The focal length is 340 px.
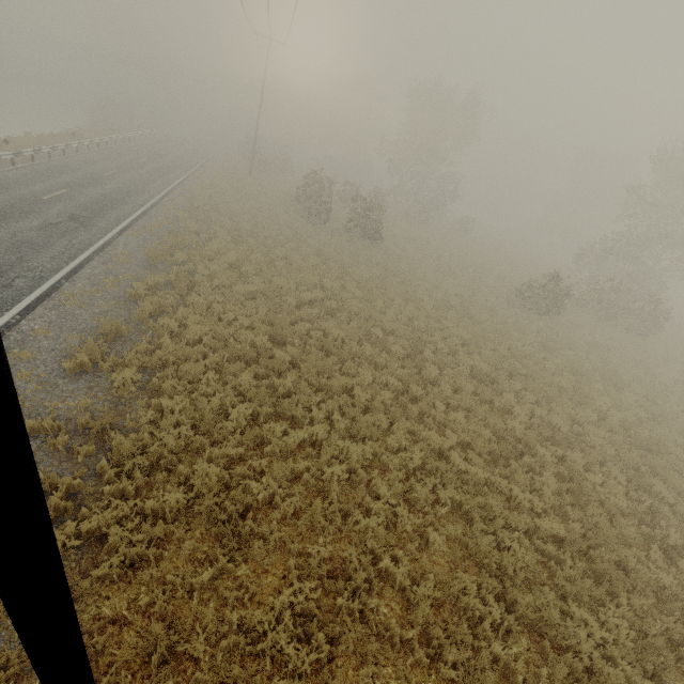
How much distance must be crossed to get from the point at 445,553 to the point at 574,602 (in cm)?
261

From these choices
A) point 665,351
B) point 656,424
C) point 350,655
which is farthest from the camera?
point 665,351

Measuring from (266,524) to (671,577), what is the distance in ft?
28.0

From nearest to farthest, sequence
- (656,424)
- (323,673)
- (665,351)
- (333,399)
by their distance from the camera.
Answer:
(323,673), (333,399), (656,424), (665,351)

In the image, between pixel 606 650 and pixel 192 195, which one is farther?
pixel 192 195

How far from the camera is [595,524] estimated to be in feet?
26.0

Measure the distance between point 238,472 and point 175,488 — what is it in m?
1.21

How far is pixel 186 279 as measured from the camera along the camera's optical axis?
42.9 feet

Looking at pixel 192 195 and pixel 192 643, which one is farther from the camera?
pixel 192 195

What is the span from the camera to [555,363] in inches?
592

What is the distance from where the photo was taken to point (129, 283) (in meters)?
12.2

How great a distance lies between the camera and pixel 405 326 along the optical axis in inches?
579

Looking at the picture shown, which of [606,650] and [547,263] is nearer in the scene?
[606,650]

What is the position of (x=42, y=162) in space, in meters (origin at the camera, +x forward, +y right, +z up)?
(21.20, -18.59, 11.10)

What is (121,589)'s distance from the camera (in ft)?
16.9

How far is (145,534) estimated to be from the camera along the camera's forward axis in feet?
18.7

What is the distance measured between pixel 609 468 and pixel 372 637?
887 centimetres

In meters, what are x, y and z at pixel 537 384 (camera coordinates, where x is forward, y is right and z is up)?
(12.77, 7.28, -1.58)
